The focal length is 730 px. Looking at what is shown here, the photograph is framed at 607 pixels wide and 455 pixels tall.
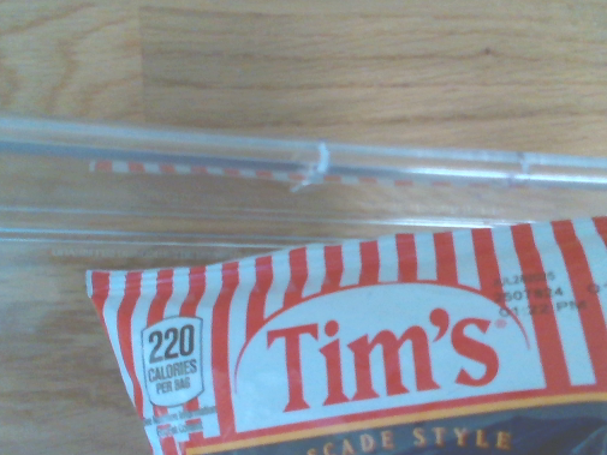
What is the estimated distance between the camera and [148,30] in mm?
199

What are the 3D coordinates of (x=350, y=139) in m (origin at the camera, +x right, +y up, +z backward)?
(0.014, 0.026, -0.216)

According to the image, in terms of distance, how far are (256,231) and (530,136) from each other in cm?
9.5

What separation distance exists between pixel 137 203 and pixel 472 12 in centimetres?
11.9

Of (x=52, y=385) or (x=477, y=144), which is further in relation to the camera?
(x=477, y=144)

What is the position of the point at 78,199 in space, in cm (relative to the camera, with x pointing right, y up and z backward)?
(-5.9, 0.7, -19.2)

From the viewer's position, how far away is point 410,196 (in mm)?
223

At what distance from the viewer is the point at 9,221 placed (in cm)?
18.7

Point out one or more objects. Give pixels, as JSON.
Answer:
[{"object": "chip bag", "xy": [393, 373]}]

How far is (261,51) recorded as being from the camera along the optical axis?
0.683ft

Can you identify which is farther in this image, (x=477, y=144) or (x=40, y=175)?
(x=477, y=144)

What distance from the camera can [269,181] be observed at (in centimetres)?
20.9

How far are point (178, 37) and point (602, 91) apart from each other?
5.51 inches

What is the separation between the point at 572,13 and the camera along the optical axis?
0.240 metres

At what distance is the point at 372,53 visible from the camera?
219 mm

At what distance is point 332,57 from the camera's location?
215 millimetres

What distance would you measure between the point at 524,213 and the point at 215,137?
0.338 feet
